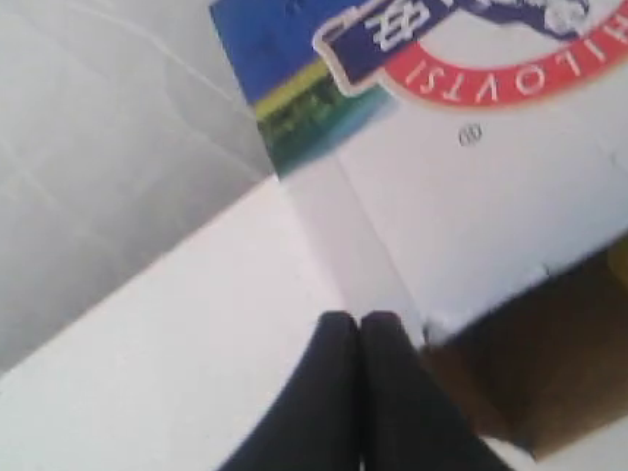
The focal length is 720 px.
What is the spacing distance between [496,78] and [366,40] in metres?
0.063

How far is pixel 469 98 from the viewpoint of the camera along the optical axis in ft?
0.777

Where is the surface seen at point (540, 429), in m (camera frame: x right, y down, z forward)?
(0.095, 0.080, 0.306)

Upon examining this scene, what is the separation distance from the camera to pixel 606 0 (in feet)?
0.737

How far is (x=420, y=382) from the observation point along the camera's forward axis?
0.093m

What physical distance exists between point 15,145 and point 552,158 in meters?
0.391

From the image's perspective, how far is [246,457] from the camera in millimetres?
78

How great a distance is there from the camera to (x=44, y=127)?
1.601ft

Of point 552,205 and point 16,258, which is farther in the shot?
point 16,258

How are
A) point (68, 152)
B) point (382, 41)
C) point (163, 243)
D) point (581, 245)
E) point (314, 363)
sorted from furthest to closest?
1. point (163, 243)
2. point (68, 152)
3. point (382, 41)
4. point (581, 245)
5. point (314, 363)

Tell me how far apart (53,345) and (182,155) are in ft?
0.522

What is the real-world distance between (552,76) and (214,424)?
0.274 meters

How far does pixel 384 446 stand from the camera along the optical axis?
0.080 m

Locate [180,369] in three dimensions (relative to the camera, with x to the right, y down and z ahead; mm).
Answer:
(-78, 78, 441)

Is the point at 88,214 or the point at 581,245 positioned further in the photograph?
the point at 88,214

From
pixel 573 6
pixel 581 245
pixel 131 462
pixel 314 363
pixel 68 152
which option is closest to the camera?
pixel 314 363

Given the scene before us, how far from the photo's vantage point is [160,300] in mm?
478

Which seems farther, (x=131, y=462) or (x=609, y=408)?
(x=131, y=462)

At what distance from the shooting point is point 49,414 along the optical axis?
485 millimetres

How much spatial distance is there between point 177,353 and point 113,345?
0.059 metres

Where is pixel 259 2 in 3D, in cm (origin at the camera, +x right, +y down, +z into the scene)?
(-2.5, -10.8, 32.6)

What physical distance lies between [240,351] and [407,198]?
218mm

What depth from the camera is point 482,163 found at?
22.3cm
